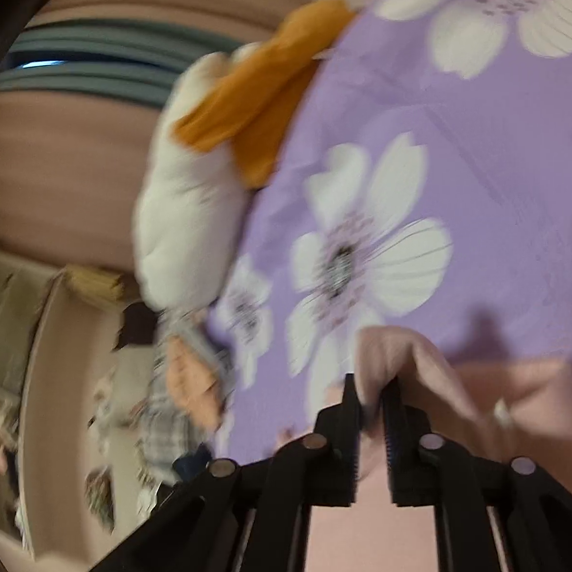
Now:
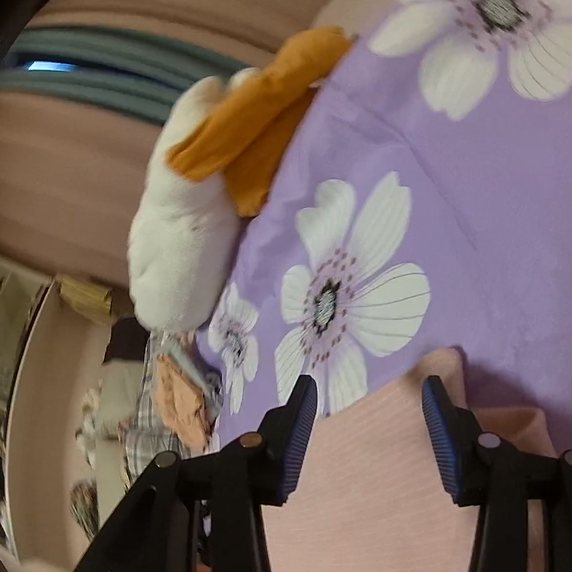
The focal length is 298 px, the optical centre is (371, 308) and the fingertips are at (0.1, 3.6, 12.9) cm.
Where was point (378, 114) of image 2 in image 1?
[388, 77]
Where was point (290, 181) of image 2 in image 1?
[298, 148]
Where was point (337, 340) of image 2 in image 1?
[352, 303]
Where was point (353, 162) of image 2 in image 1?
[364, 125]
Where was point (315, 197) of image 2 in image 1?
[325, 163]
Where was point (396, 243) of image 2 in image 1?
[413, 201]
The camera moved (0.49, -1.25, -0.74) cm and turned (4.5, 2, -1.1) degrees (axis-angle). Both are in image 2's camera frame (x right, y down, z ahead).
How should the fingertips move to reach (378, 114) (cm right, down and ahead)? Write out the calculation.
In image 1: (388, 77)
Lens distortion: too large to triangulate
Estimated depth ≈ 23.1 cm
Right of the camera ≈ 0.7 cm
Down from the camera ≈ -17.7 cm
From the fingertips = (right, down, depth) - fingertips = (0.7, -17.7, 23.1) - (0.1, 3.6, 12.9) = (0.6, -21.3, 10.2) cm
Would closing now pinch that exact spot? no
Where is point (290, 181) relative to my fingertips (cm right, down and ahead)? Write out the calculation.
In image 1: (298, 148)
Lens distortion: too large to triangulate
Estimated depth ≈ 30.0 cm
Right of the camera ≈ -9.0 cm
Down from the camera ≈ -14.0 cm
From the fingertips = (right, down, depth) - fingertips = (-9.0, -14.0, 30.0) - (0.1, 3.6, 12.9) = (-9.1, -17.6, 17.1) cm
Would closing now pinch that exact spot? no
